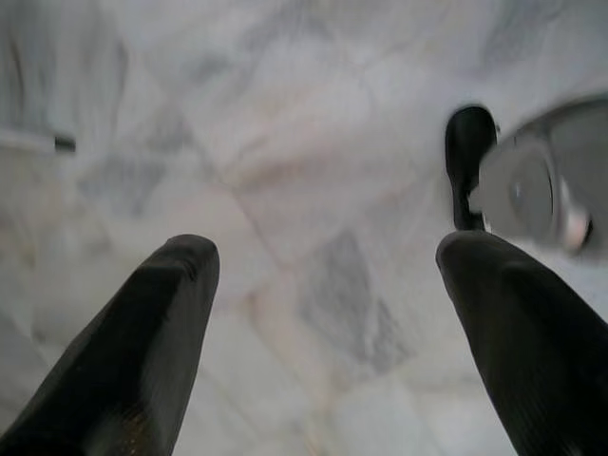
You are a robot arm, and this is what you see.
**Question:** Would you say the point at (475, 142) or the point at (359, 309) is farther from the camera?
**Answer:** The point at (359, 309)

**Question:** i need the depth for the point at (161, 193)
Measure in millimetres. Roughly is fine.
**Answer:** Approx. 672 mm

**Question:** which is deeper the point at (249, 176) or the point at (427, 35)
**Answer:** The point at (249, 176)

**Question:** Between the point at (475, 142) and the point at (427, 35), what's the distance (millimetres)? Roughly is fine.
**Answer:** Approx. 166 mm

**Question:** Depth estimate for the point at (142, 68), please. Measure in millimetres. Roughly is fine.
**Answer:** Approx. 630 mm

